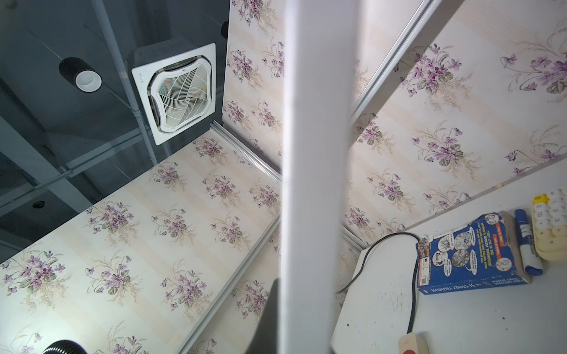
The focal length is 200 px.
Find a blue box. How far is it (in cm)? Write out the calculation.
Location: (471, 257)
Edges: (467, 225), (474, 288)
Size in the image = sqrt((474 - 467)^2 + (288 - 225)^2) = 63 px
Real size: about 12.5 cm
Depth = focal length * real size / size in the image = 200 * 12.5 / 63 = 39.7 cm
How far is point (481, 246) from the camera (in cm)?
39.2
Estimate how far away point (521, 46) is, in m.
0.390
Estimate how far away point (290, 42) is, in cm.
4.9
